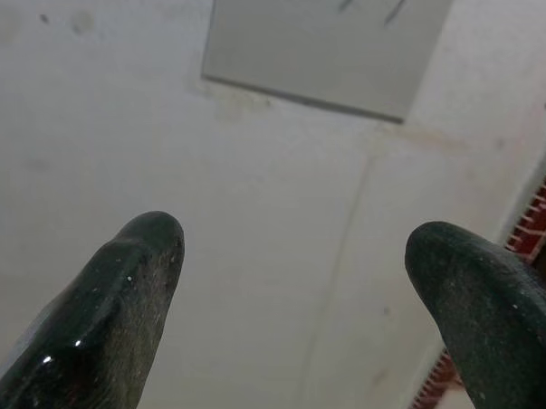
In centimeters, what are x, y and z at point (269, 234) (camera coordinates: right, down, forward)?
(-0.6, 4.9, 60.5)

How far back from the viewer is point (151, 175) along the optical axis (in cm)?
53.2

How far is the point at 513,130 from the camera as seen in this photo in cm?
58.5

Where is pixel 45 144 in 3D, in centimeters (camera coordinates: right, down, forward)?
(-30.7, -8.1, 49.2)

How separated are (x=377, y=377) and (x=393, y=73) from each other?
0.64m

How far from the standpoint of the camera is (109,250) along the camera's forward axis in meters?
0.07

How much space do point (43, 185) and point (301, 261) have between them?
41.2cm

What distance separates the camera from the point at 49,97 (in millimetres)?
467

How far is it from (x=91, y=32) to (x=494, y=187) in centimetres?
65.6

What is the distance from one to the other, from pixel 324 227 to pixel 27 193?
449 millimetres

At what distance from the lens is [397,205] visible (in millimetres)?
614

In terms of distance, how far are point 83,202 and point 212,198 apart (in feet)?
0.61

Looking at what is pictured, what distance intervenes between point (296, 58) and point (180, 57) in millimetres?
150

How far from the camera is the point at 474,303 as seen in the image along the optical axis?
0.247 feet

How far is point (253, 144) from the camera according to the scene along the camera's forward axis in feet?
1.74

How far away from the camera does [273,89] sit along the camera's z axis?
49.9cm

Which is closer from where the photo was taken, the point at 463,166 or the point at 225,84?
the point at 225,84

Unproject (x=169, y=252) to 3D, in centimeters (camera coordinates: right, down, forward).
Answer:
(-2.5, 1.2, 8.9)

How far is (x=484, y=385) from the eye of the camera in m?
0.07

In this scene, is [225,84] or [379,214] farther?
[379,214]
